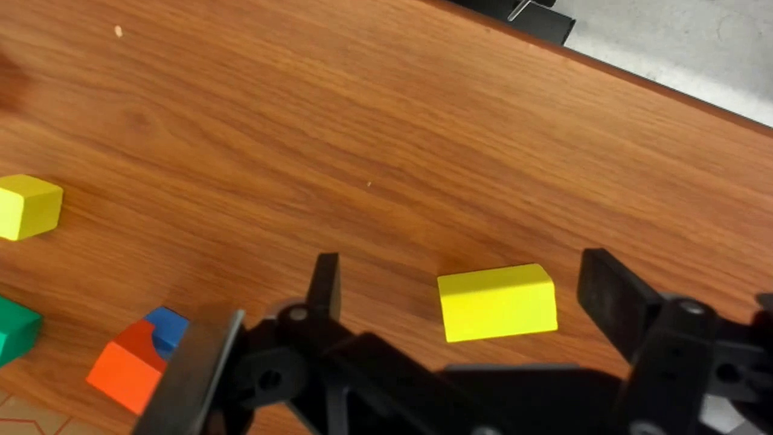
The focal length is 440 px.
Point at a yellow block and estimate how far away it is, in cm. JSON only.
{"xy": [497, 301], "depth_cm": 24.8}
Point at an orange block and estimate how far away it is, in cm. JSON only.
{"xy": [130, 366], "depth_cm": 24.4}
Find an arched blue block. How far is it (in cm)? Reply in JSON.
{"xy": [170, 324], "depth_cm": 27.7}
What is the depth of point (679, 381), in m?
0.08
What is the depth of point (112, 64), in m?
0.26
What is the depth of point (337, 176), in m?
0.26
